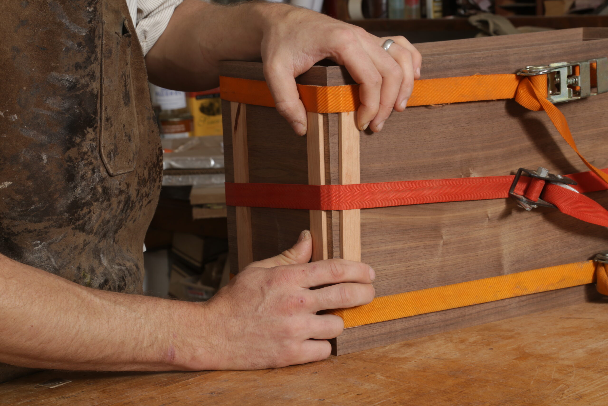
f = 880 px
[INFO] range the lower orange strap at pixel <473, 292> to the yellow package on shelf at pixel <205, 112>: 94 cm
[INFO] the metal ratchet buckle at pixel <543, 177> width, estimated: 4 cm
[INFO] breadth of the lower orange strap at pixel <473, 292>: 2 cm
